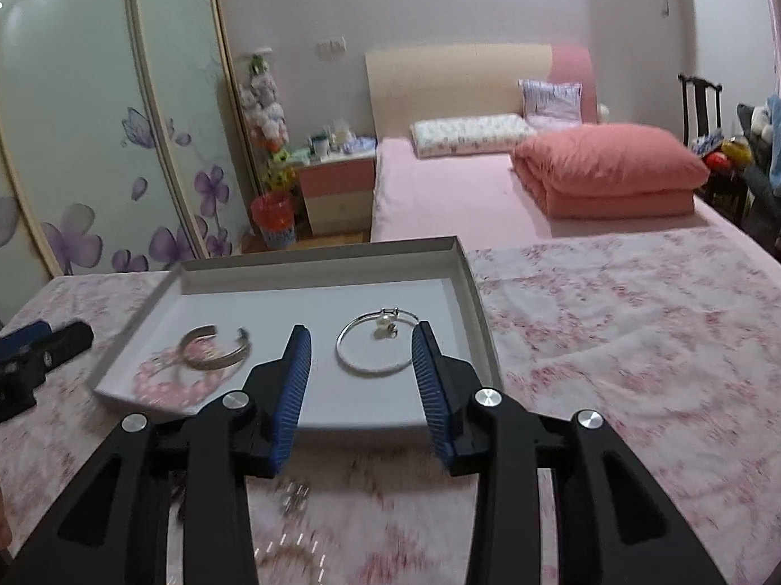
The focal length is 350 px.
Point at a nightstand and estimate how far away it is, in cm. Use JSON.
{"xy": [339, 184], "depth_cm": 198.0}
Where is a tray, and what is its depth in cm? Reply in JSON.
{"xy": [317, 288], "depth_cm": 36.3}
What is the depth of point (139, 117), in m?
1.23
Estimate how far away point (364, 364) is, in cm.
26.0
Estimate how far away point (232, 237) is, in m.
2.02
